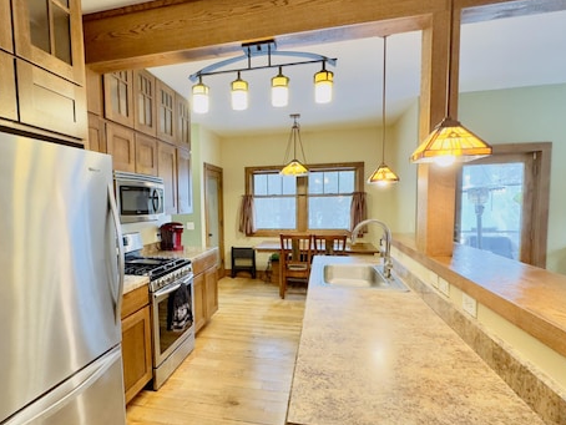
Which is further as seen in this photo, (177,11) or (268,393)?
(268,393)

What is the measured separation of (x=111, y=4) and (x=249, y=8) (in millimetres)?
897

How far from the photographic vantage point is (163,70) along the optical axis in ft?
10.2

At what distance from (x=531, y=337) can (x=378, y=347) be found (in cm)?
46

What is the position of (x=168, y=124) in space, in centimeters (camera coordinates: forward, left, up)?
(350, 125, 95)

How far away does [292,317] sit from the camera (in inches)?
158

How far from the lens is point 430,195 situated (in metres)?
1.96

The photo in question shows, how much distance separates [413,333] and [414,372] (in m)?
0.33

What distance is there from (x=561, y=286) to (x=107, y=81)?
9.29 feet

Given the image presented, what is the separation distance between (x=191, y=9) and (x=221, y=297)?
12.3ft

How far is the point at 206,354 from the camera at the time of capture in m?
2.95

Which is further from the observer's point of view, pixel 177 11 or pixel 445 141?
pixel 177 11

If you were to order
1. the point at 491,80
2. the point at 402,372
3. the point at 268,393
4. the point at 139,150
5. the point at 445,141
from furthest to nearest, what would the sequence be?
the point at 491,80, the point at 139,150, the point at 268,393, the point at 445,141, the point at 402,372

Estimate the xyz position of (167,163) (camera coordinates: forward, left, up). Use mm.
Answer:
(3436, 1248, 512)

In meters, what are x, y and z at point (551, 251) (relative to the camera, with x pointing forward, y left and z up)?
(4.21, -3.03, -0.46)

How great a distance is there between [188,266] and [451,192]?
2124 mm

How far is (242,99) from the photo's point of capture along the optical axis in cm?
226

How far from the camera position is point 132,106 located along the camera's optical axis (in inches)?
108

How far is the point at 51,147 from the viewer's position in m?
1.27

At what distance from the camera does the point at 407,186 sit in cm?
494

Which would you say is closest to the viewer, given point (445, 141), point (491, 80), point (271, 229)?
point (445, 141)

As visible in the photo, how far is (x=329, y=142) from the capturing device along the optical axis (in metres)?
6.16

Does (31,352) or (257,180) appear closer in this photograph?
(31,352)
